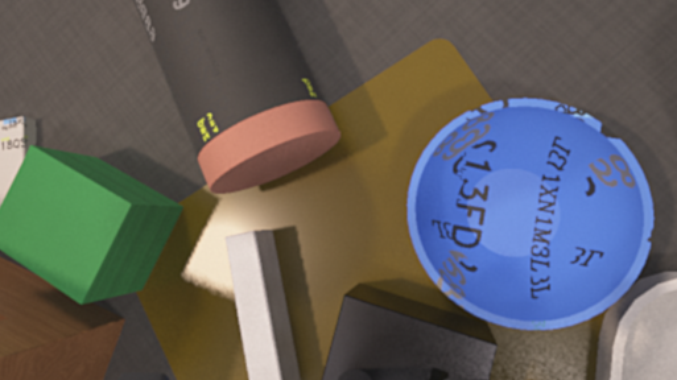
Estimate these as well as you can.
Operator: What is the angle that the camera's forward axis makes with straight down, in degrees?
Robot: 11°.
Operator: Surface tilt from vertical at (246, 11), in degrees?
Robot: 50°.
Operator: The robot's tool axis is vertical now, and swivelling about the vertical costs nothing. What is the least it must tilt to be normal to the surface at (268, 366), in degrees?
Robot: 0°.
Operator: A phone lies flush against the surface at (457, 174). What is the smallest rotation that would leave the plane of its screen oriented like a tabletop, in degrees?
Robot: 49°.
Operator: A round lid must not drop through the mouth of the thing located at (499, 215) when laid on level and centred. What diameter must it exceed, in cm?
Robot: 8.4 cm.
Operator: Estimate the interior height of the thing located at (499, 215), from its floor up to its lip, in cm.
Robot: 3.5 cm.
